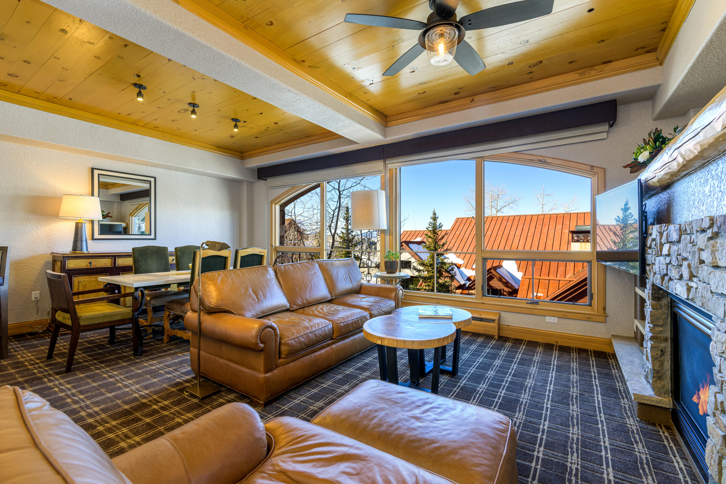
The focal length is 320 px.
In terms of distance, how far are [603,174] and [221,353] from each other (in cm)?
391

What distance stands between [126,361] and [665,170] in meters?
4.21

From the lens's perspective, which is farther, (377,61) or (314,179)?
(314,179)

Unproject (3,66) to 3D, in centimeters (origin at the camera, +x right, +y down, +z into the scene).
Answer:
(-330, -161, 296)

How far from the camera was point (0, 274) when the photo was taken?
121 inches

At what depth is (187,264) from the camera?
14.1ft

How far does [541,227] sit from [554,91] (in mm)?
1435

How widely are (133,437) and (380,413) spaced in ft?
5.03

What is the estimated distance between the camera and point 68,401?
2223mm

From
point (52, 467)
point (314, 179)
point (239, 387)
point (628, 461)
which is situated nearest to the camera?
point (52, 467)

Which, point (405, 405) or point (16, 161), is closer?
point (405, 405)

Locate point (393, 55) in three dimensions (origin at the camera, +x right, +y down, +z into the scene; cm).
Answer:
(27, -162, 280)

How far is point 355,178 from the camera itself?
17.2 feet

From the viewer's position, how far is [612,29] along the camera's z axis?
2.44 meters

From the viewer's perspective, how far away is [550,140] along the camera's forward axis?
3.51 m

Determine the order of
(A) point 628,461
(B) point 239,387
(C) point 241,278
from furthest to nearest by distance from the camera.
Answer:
(C) point 241,278 → (B) point 239,387 → (A) point 628,461

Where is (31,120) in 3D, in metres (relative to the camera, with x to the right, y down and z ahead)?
(-3.73, -1.37, 3.63)

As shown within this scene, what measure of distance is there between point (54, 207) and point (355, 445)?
16.7ft

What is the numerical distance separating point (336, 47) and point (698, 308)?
2863 millimetres

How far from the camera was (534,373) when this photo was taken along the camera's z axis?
9.00 ft

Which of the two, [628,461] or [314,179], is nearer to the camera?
[628,461]

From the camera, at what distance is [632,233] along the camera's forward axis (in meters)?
2.23

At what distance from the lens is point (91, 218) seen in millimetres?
4004
